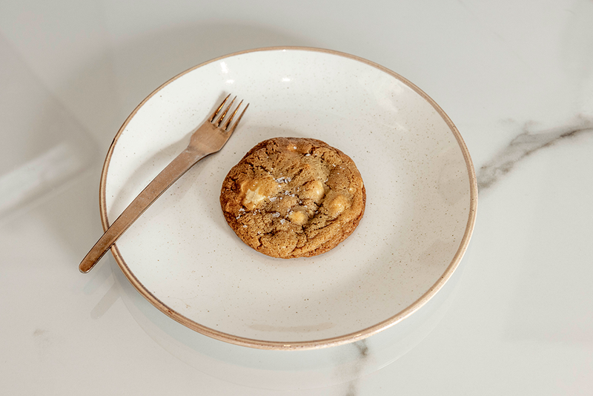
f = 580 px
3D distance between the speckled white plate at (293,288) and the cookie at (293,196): 0.05 meters.
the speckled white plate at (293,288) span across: 0.22 meters.
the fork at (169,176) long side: 0.14 meters.
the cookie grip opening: 0.08 meters.
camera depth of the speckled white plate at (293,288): 0.32 meters.
